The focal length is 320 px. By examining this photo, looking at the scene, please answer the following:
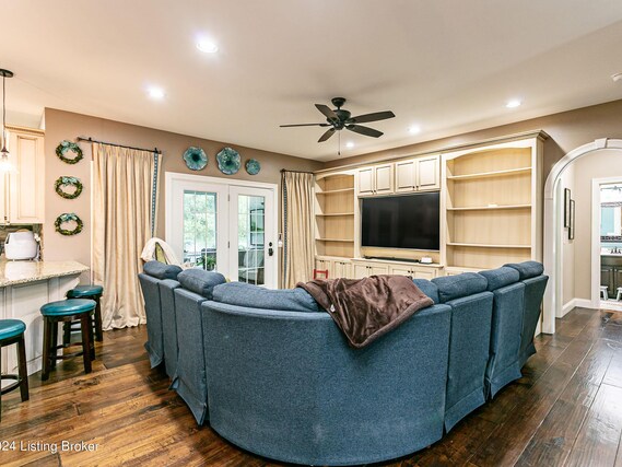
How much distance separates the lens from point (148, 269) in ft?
10.3

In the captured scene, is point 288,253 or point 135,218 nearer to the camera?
point 135,218

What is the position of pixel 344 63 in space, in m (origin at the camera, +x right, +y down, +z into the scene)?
(0.31, -1.50, 2.80)

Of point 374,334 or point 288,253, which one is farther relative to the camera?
point 288,253

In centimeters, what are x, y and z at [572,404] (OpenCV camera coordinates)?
(200, 130, 233)

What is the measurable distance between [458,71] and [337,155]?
366 centimetres

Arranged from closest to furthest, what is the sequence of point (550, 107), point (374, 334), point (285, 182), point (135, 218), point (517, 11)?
point (374, 334), point (517, 11), point (550, 107), point (135, 218), point (285, 182)

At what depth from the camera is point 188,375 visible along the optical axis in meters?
2.37

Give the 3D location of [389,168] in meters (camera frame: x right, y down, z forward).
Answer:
(1.36, -1.11, 5.40)

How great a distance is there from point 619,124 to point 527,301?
254cm

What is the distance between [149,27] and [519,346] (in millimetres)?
3948

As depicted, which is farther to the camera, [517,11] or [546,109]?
[546,109]

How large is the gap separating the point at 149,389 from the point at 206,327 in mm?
1184

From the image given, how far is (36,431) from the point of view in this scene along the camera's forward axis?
218cm

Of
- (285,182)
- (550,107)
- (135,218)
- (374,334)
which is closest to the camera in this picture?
(374,334)

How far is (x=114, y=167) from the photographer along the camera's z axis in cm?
440

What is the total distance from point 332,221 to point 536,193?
3771 mm

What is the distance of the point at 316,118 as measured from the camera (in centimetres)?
424

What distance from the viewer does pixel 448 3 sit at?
6.58 feet

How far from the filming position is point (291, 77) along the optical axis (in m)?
3.06

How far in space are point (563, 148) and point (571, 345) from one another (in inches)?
94.0

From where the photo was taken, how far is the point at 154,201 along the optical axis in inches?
186

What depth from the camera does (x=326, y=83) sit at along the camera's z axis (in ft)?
10.4
